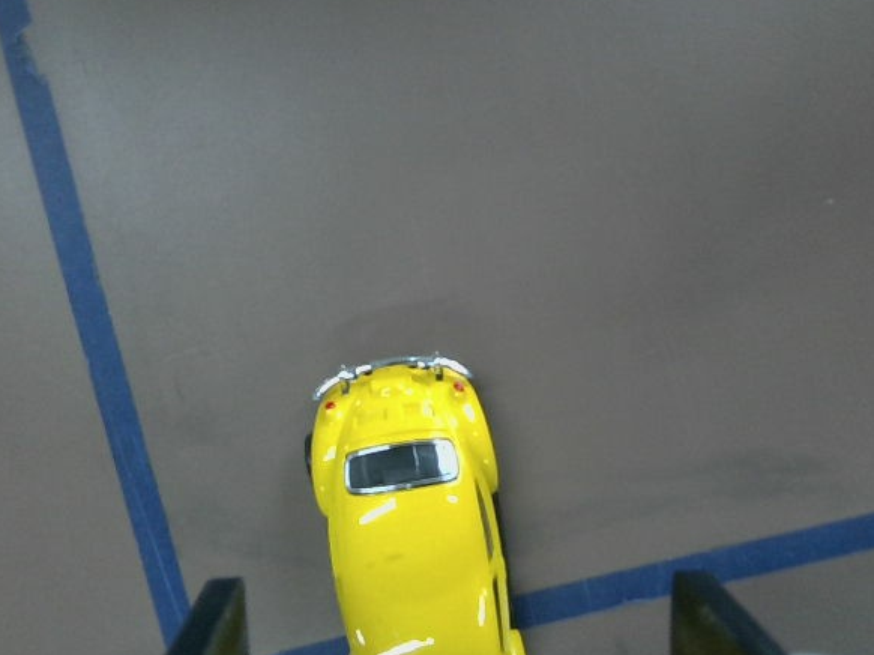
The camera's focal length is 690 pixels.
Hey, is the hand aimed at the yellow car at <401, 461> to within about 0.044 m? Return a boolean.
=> True
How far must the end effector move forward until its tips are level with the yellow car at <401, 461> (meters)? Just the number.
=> 0.009
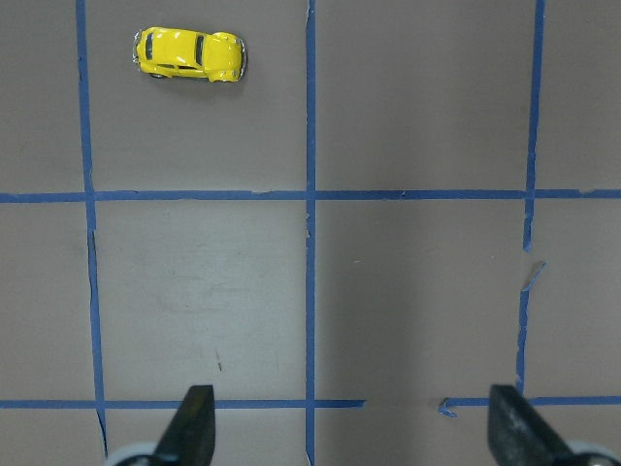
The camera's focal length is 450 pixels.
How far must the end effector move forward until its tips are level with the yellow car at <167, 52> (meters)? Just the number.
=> 0.309
